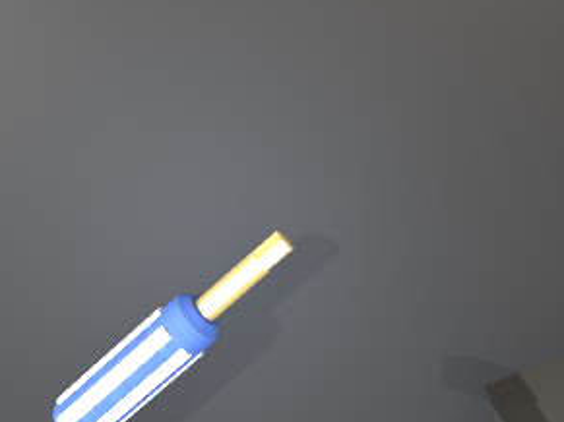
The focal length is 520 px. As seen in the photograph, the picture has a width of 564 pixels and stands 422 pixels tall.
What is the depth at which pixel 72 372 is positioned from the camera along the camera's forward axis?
0.566ft

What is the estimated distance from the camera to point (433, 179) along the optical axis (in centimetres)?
16.6

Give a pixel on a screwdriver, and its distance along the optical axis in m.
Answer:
(156, 353), 0.154 m

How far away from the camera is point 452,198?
16.9 cm

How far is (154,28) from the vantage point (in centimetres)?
14.4

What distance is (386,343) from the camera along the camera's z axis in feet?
0.599

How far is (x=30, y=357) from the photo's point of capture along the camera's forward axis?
0.169 m

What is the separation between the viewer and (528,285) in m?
0.182

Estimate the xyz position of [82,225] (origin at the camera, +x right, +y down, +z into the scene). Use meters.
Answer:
(-0.061, 0.004, 0.158)

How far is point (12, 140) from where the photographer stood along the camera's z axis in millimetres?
148
